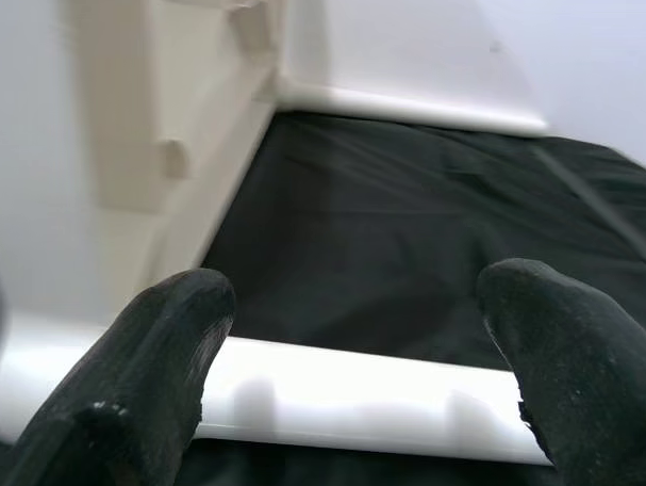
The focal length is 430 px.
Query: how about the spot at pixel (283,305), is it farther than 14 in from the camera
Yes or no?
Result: no
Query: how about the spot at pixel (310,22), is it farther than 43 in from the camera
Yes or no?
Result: no
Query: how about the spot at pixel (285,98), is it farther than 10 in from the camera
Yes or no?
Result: yes
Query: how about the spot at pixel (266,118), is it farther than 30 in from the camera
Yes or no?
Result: no
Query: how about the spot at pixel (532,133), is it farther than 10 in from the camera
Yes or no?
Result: yes
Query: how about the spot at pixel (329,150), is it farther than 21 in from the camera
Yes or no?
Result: no
